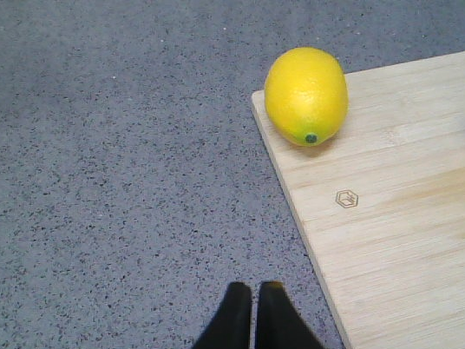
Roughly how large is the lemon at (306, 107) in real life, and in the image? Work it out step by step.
Real size ≈ 7.8 cm
Opposite edges: (306, 47), (306, 145)
Size in the image = 145 - 47 = 98 px
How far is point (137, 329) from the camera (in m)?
0.282
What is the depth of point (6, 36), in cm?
48.4
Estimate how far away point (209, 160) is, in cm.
37.0
